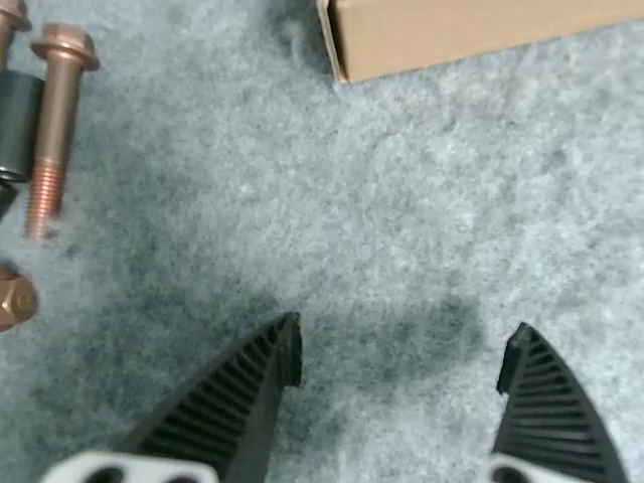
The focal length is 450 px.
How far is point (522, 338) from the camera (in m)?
0.11
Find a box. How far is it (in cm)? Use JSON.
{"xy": [374, 37], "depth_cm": 12.0}
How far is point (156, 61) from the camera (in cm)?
15.7
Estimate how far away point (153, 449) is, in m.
0.08
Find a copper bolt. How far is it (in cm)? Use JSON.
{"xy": [65, 45], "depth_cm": 14.0}
